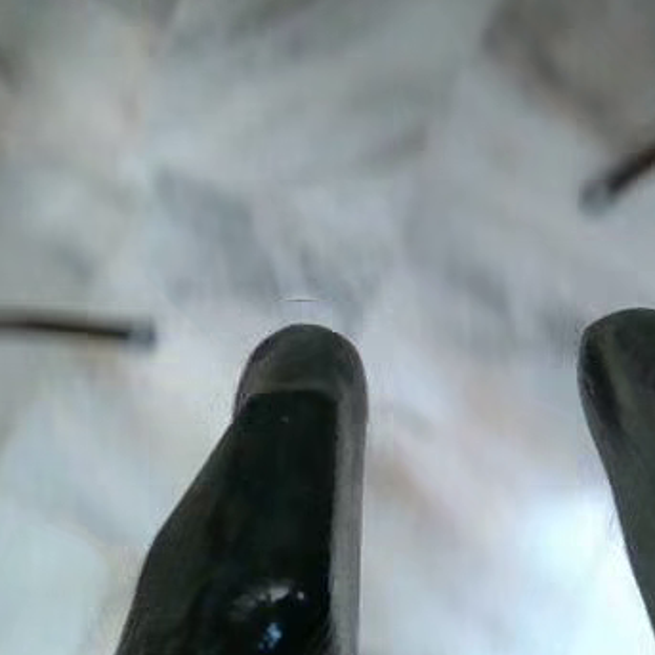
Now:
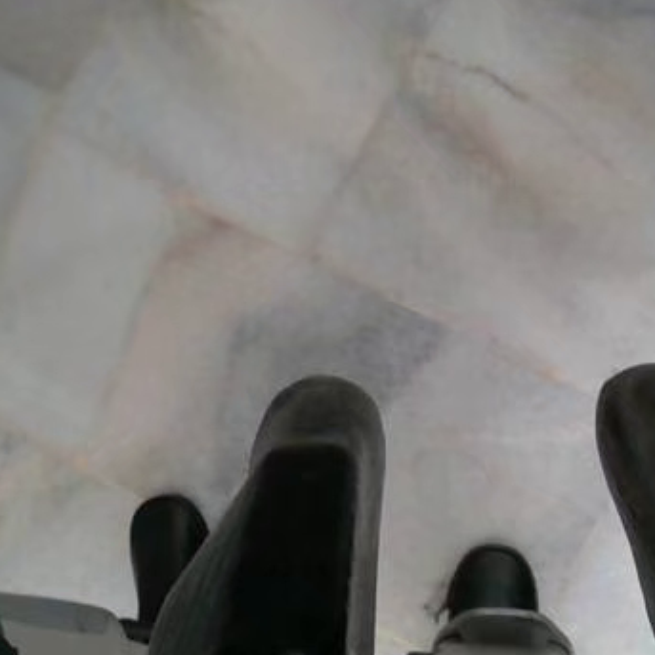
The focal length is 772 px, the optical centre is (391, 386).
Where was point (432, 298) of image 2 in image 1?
[364, 627]
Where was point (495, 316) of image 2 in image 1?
[425, 639]
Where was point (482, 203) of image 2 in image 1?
[401, 530]
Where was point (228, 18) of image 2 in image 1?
[155, 375]
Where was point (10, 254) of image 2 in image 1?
out of view
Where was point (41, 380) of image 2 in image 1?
out of view
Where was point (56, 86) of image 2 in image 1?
out of view
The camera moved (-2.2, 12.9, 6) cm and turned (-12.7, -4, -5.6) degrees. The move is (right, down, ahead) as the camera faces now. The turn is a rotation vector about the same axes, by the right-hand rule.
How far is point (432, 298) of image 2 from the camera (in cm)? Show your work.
Match in image 1: (364, 627)
Lens distortion: small
Corrected for the turn = (364, 627) rotated by (12.7, 4, 5.6) degrees = (404, 448)
Shift in y = 448 - 298 = 150 px
Pixels from centre = 448 - 386 = 62 px
Depth = (focal length × move down - pixels from centre × move ahead) / shift = (772 × 12.9 - 62 × 6) / 150 = (9958.8 - 372) / 150 = 9586.8 / 150 = 63.9 cm
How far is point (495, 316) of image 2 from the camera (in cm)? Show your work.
Match in image 1: (425, 639)
Lens distortion: small
Corrected for the turn = (425, 639) rotated by (12.7, 4, 5.6) degrees = (461, 465)
Shift in y = 465 - 316 = 149 px
Pixels from centre = 465 - 386 = 79 px
Depth = (focal length × move down - pixels from centre × move ahead) / shift = (772 × 12.9 - 79 × 6) / 149 = (9958.8 - 474) / 149 = 9484.8 / 149 = 63.7 cm
